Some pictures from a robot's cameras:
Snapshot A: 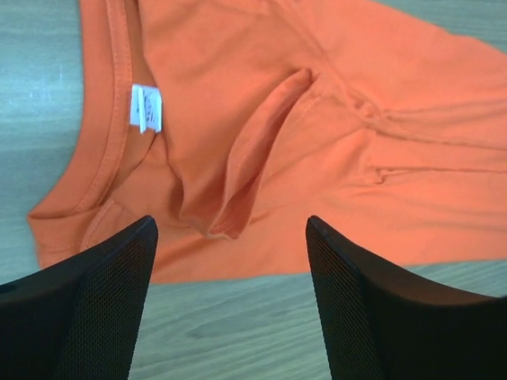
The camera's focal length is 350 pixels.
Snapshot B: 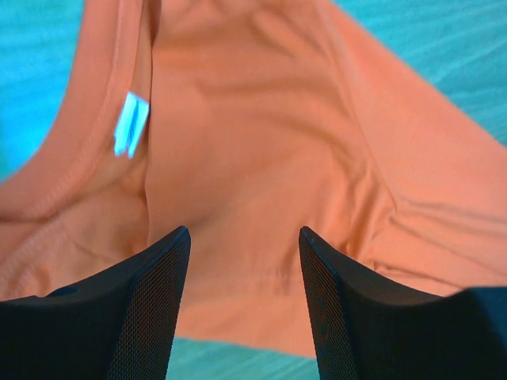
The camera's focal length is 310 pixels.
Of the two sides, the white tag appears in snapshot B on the left.
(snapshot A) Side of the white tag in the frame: left.
